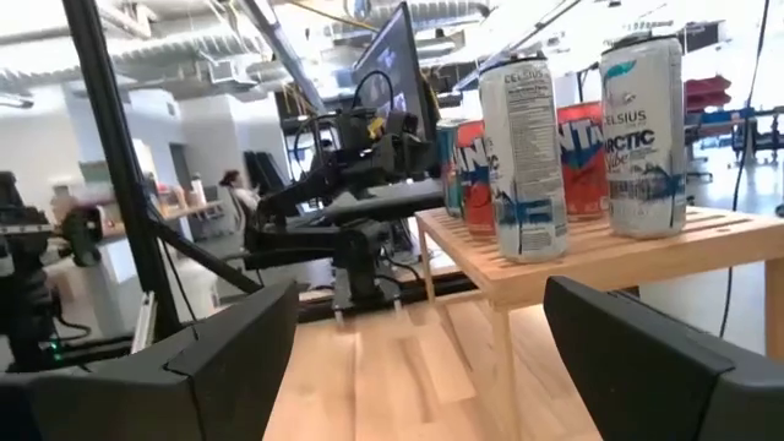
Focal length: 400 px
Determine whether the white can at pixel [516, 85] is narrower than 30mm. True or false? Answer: false
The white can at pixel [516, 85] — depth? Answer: approximately 0.294m
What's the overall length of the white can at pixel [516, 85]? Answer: approximately 0.155m
